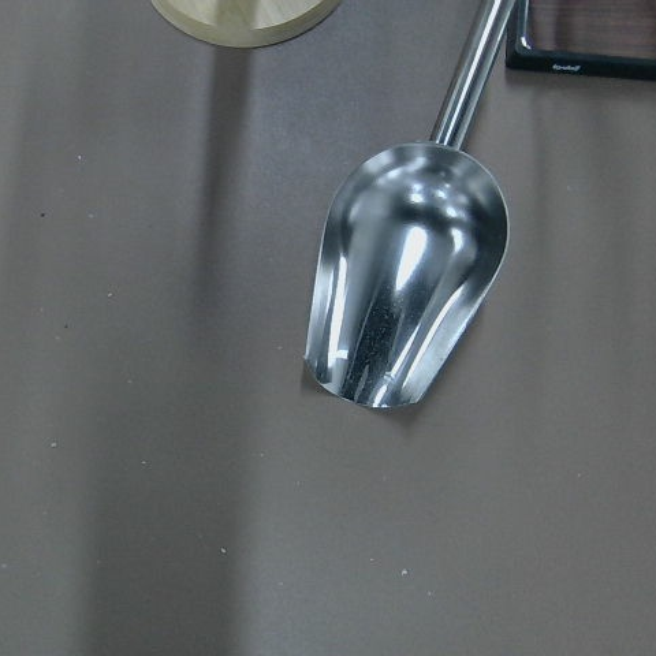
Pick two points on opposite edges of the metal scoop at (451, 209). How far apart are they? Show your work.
True span ≈ 8.9 cm
Edge pixels: (359, 167), (508, 236)
Span in the image = √((508 − 359)² + (236 − 167)²) = 164 px
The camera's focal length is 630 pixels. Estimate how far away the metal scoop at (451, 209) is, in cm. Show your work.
Distance = focal length × true span / span in the image = 630 × 8.9 / 164 = 34.2 cm
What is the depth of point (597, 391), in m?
0.365
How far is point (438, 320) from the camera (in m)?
0.353
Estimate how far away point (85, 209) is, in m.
0.399
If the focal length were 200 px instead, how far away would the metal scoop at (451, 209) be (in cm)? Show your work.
Distance = focal length × true span / span in the image = 200 × 8.9 / 164 = 10.9 cm
